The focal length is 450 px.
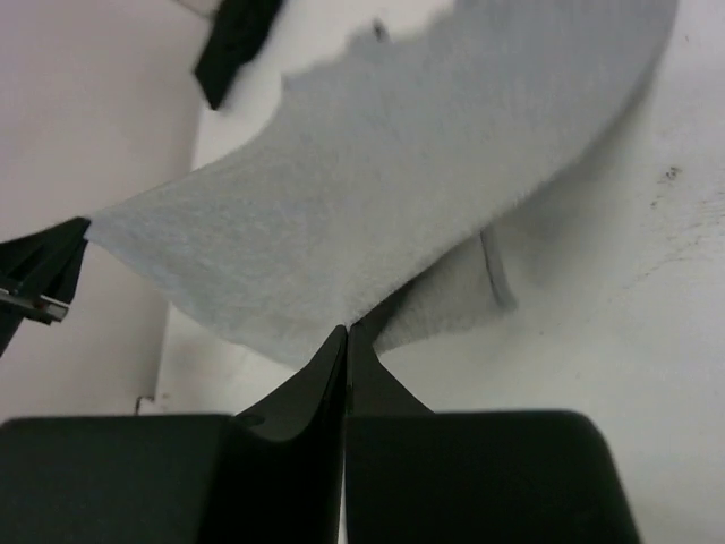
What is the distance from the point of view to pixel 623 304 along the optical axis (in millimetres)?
243

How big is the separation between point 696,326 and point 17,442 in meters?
0.265

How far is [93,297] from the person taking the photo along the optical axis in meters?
0.747

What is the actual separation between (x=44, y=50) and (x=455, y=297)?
79.9 centimetres

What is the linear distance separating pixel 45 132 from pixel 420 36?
646 millimetres

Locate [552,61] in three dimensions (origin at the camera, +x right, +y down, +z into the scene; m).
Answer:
(0.121, -0.138, 0.284)

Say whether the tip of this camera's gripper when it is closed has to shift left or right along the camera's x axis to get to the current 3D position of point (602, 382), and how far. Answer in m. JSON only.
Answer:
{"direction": "right", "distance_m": 0.137}

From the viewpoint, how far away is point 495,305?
11.70 inches

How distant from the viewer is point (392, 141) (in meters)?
0.360

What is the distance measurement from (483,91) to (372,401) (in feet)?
0.948

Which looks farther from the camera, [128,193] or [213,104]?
[128,193]

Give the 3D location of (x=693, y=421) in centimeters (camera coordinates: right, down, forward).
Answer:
(16.0, 7.0, 21.4)

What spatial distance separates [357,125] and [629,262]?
250mm

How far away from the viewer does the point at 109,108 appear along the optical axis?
0.767 meters

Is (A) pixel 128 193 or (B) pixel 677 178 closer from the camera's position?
(B) pixel 677 178

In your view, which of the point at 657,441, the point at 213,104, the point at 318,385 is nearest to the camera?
the point at 318,385

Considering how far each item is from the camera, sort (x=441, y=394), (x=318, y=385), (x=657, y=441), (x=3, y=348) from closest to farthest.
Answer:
(x=318, y=385) < (x=657, y=441) < (x=441, y=394) < (x=3, y=348)

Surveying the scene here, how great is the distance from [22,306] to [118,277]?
0.414m

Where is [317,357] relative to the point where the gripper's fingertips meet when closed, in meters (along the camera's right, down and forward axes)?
(-0.007, 0.002, -0.035)

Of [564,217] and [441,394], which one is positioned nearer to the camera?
[564,217]

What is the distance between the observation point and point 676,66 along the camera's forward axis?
23.9 cm

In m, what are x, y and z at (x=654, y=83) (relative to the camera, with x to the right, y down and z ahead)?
(0.162, -0.108, 0.246)

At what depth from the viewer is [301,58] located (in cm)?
52.3

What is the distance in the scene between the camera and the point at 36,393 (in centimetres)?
68.8

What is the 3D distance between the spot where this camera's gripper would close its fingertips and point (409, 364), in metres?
0.205

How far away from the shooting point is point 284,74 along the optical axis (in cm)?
54.5

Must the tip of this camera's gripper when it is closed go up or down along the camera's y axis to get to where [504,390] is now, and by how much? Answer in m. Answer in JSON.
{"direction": "down", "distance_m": 0.054}
